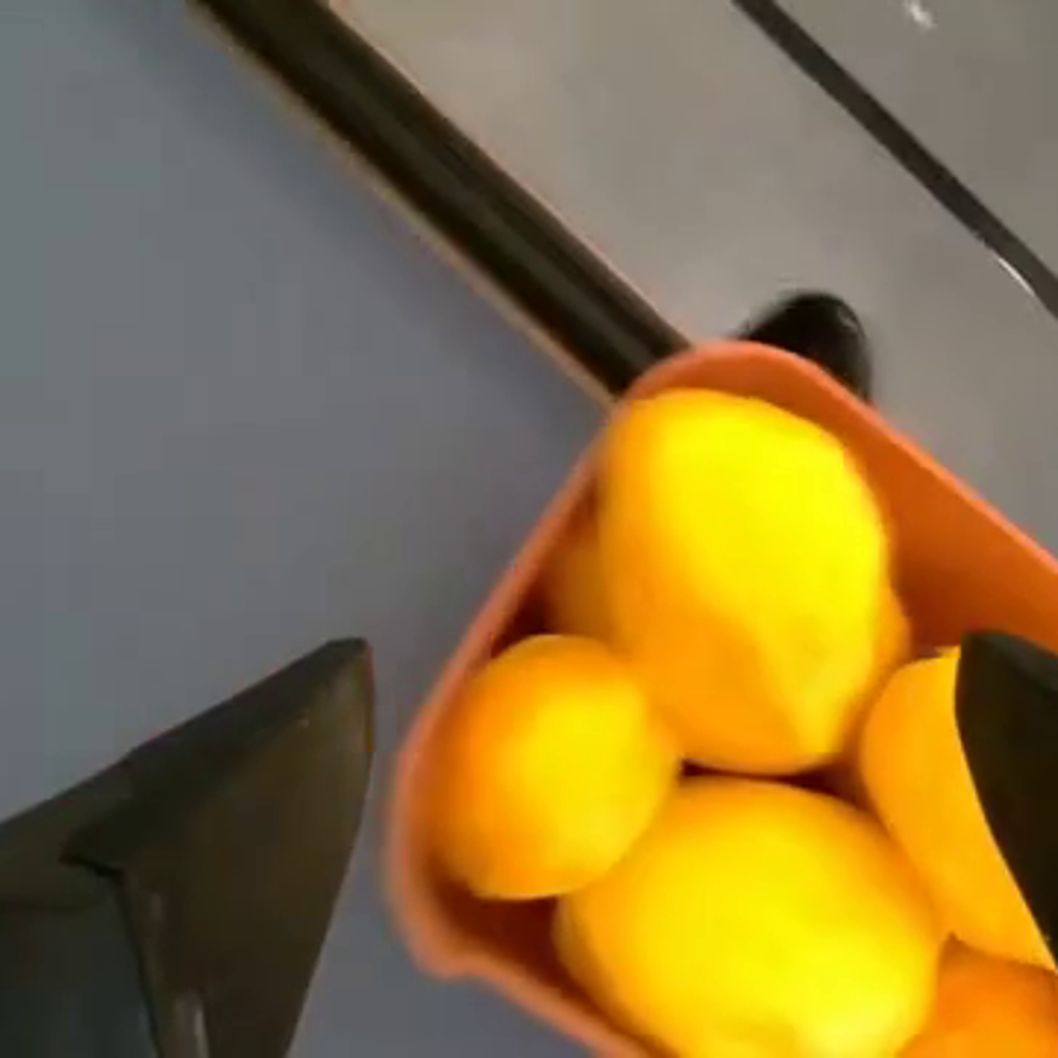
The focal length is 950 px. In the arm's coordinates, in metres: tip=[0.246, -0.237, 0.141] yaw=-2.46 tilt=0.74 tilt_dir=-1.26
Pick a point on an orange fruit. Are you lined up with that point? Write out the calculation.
Orange fruit: pixel (909, 759)
Where the gripper would land, going straight down: (495, 746)
Gap right in the picture ≈ 0.092 m
Gap up in the picture ≈ 0.000 m
Picture right, in the arm's axes = (cos(yaw), sin(yaw)) = (cos(-2.46), sin(-2.46)) = (-0.777, -0.630)
Picture up, in the arm's axes = (-sin(yaw), cos(yaw)) = (0.630, -0.777)
Move = gap right · picture right + gap up · picture up = 0.092 · (-0.777, -0.630) + 0.000 · (0.630, -0.777) = (-0.071, -0.058) m
Target = tip + move = (0.246, -0.237) + (-0.071, -0.058) = (0.175, -0.295) m
Distance to move = √((-0.071)² + (-0.058)²) = 0.092 m
Lined up (within 0.02 m)? 0.092 ≥ 0.02, so no
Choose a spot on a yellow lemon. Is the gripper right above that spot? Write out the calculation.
Yellow lemon: pixel (747, 941)
Where the gripper would land, going straight down: (495, 746)
Gap right in the picture ≈ 0.058 m
Gap up in the picture ≈ -0.036 m
Picture right, in the arm's axes = (cos(yaw), sin(yaw)) = (cos(-2.46), sin(-2.46)) = (-0.777, -0.630)
Picture up, in the arm's axes = (-sin(yaw), cos(yaw)) = (0.630, -0.777)
Move = gap right · picture right + gap up · picture up = 0.058 · (-0.777, -0.630) + (-0.036) · (0.630, -0.777) = (-0.068, -0.009) m
Target = tip + move = (0.246, -0.237) + (-0.068, -0.009) = (0.178, -0.246) m
Distance to move = √((-0.068)² + (-0.009)²) = 0.069 m
Lined up (within 0.02 m)? 0.069 ≥ 0.02, so no
